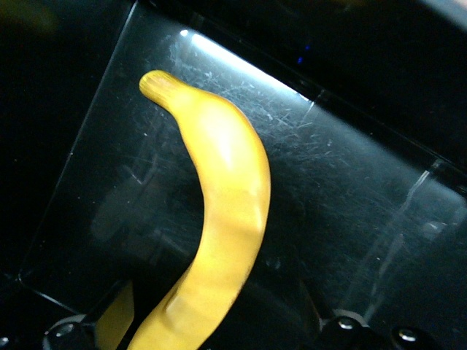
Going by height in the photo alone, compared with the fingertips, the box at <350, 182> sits higher.
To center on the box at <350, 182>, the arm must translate right.
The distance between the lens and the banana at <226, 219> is 142 mm.
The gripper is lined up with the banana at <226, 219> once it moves 6 mm to the right and 43 mm up.
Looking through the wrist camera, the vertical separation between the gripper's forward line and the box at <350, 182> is 59 mm up.
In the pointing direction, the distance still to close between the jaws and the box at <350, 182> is 13 mm.
